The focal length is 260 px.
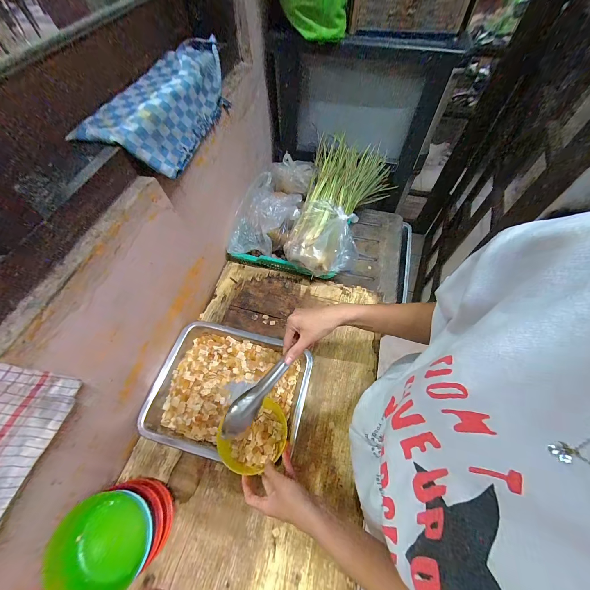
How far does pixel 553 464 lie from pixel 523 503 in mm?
32

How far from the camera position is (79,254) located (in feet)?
1.09

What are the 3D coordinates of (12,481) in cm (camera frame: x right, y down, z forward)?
(-31.2, 20.6, 28.6)

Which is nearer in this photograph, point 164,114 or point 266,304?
point 164,114

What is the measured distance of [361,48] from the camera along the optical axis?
0.61m

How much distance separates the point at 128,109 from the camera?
409 millimetres

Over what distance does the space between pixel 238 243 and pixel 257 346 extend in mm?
290

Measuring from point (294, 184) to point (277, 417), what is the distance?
61.2cm

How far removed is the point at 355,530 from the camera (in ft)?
1.06

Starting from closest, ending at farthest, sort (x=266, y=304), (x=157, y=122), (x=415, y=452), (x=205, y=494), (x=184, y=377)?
1. (x=415, y=452)
2. (x=157, y=122)
3. (x=205, y=494)
4. (x=184, y=377)
5. (x=266, y=304)

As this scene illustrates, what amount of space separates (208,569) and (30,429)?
0.36m

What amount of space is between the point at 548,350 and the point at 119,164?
21.13 inches

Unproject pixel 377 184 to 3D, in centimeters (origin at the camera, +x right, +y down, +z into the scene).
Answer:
(26.9, -36.1, 84.2)

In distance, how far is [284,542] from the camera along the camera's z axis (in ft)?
1.42

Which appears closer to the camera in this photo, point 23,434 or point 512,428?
point 512,428

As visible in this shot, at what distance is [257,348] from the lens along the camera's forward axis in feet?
1.89

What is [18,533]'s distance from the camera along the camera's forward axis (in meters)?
0.32

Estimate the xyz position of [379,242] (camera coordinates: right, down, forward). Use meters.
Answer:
(0.287, -0.178, 0.881)

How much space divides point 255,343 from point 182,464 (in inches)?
10.38

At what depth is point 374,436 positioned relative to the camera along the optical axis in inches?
15.16

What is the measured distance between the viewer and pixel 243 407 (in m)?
0.39

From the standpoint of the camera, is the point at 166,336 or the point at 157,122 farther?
the point at 166,336

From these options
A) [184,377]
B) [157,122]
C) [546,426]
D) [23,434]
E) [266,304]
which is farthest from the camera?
[266,304]
